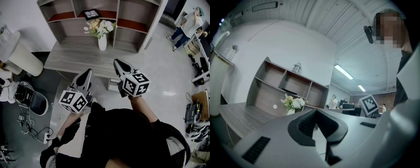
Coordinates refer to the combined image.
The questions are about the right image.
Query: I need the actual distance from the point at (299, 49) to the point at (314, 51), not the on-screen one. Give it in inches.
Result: 10.9
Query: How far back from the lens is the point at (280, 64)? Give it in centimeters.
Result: 56.6
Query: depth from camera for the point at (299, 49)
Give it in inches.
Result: 28.4
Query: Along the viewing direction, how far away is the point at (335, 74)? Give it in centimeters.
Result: 278.6
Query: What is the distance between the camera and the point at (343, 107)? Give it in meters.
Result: 2.222
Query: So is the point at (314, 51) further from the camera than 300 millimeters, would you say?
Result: yes
